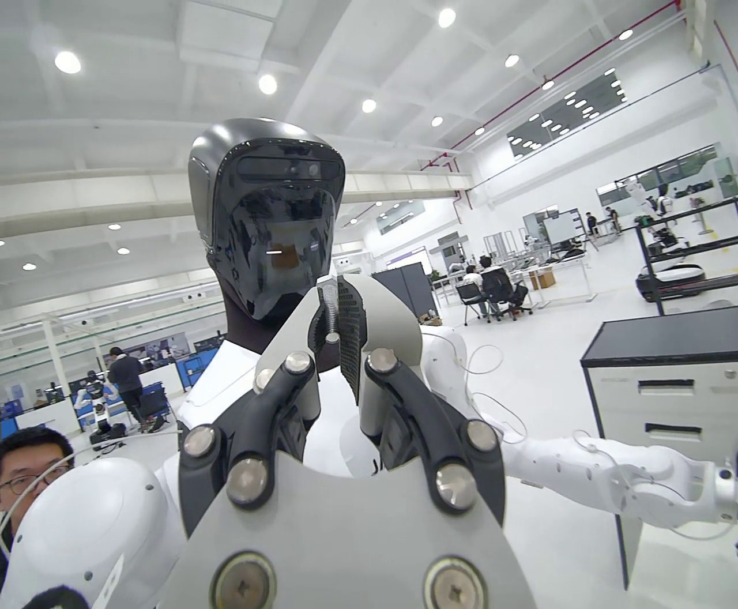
Depth comparison between the point at (236, 208) and the point at (409, 41): which is farther?
=> point at (409, 41)
Has the point at (133, 55) got more than 7 m of space between it and the camera?
=> No.
How far is the point at (120, 256) from where the picture was taken (meters)?
=> 5.39
Could you check which is nearer to the camera, the point at (553, 521) or the point at (435, 182)?
=> point at (553, 521)
